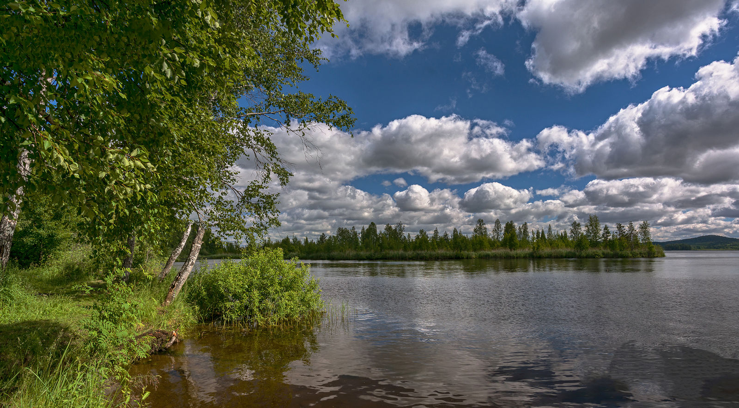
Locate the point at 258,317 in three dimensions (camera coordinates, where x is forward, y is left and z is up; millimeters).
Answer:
(15086, 4752, -4891)

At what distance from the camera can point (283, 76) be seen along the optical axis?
1574cm

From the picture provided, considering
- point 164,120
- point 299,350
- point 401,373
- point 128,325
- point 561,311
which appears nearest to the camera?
point 164,120

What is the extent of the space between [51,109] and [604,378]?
13.8 meters

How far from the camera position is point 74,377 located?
747cm

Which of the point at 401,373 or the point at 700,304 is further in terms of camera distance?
the point at 700,304

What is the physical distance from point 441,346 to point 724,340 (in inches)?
436

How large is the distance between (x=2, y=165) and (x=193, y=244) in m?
11.6

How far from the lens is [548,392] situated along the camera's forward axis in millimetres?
9109

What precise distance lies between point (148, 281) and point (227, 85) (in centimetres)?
1398

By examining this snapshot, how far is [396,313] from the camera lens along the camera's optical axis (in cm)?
1983

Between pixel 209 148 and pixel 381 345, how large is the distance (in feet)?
30.1

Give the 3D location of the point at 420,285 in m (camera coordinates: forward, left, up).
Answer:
(33.88, -4.88, -7.82)

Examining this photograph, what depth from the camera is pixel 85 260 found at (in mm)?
21703

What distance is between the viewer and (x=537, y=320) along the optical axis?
58.4 feet

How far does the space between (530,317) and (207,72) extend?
18740 millimetres

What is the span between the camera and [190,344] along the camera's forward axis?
41.3ft

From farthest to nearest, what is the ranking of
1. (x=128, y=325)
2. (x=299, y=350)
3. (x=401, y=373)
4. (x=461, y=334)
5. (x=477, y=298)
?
(x=477, y=298)
(x=461, y=334)
(x=299, y=350)
(x=401, y=373)
(x=128, y=325)

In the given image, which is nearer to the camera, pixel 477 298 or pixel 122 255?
pixel 122 255

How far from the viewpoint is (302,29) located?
666cm

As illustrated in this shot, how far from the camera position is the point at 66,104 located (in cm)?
506

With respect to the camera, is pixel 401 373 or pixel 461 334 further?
pixel 461 334

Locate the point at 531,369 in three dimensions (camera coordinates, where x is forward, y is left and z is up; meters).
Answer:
(10.82, -4.99, -5.09)
